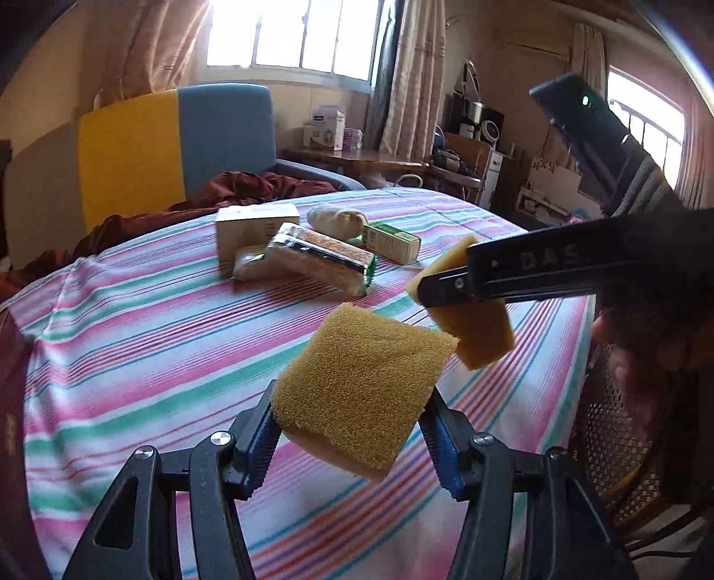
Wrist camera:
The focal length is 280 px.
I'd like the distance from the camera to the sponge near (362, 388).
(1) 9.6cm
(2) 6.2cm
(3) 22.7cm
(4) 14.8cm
1
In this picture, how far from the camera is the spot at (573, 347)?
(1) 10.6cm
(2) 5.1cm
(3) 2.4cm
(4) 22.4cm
4
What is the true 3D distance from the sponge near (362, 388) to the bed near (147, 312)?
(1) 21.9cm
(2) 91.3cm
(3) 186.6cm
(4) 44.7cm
1
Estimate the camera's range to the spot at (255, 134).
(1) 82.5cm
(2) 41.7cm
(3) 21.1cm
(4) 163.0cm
1
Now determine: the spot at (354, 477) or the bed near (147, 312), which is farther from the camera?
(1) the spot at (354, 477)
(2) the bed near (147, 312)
2
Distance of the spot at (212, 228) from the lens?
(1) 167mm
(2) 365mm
2
